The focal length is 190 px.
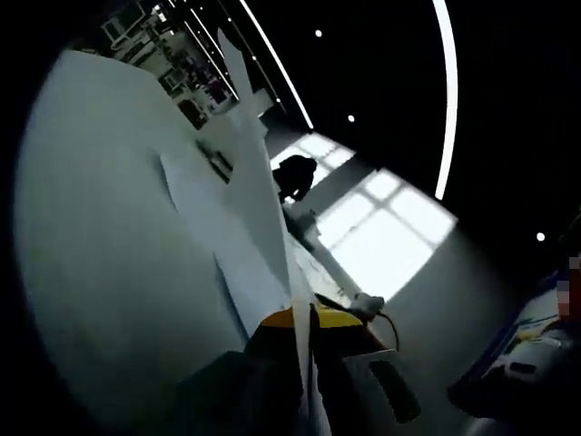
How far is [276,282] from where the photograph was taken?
0.357 m

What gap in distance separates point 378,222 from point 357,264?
739mm

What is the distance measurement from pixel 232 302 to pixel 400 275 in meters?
2.570

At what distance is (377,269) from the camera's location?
2435 mm

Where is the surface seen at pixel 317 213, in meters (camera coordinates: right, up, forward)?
(0.203, 0.086, 3.291)

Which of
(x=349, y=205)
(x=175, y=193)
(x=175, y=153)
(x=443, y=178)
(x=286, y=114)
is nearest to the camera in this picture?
(x=175, y=193)

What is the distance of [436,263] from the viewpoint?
84.64 inches

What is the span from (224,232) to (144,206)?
6.82 inches

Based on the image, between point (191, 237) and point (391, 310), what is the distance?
2502 mm

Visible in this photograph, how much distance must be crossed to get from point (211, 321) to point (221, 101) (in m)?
6.604

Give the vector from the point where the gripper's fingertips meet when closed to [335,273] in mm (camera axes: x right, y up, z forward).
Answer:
(424, -721, 2478)

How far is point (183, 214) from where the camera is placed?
0.210 metres

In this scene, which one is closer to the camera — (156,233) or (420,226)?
(156,233)

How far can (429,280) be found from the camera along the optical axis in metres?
2.071

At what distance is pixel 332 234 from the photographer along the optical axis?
2.979 meters

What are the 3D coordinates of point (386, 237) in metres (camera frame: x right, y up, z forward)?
(1.187, -0.273, 2.638)

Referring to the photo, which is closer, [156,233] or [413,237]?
[156,233]

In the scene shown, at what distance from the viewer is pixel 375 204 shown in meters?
3.007

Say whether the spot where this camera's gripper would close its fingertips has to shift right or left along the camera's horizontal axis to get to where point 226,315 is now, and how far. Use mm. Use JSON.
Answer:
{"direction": "left", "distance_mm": 72}

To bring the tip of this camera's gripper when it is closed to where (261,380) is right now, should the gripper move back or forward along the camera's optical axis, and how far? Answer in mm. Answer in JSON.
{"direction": "back", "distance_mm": 77}

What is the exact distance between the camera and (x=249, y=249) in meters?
0.364

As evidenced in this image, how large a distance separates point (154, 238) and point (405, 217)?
305.9 cm

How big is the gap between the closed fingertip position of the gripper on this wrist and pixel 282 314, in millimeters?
32

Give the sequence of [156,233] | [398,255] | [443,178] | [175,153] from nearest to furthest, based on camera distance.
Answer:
1. [156,233]
2. [175,153]
3. [443,178]
4. [398,255]

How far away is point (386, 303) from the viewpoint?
2.129 m

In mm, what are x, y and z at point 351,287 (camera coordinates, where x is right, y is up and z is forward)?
(623, -921, 2417)

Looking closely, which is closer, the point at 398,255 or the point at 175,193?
the point at 175,193
